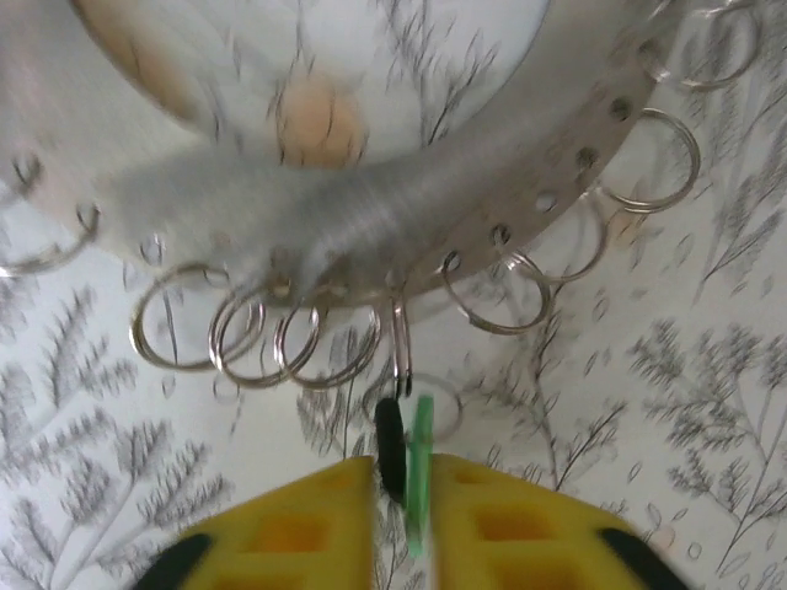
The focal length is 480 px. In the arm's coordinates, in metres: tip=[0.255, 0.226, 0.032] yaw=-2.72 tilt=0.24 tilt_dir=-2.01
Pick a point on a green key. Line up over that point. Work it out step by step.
Green key: at (419, 473)
Where the gripper would land: (402, 476)
Offset right in the image ≈ 0.003 m
Offset up in the image ≈ 0.001 m
Image right, in the arm's axes = (cos(yaw), sin(yaw)) = (cos(-2.72), sin(-2.72)) = (-0.912, -0.409)
Image up, in the arm's axes = (-sin(yaw), cos(yaw)) = (0.409, -0.912)
Move = offset right * image right + offset up * image up = 0.003 * (-0.912, -0.409) + 0.001 * (0.409, -0.912) = (-0.002, -0.002) m
Target = tip + move = (0.255, 0.226) + (-0.002, -0.002) = (0.253, 0.224) m
Distance to move = sqrt((-0.002)^2 + (-0.002)^2) = 0.003 m
Lined up before the move (within 0.02 m)? 0.003 < 0.02, so yes
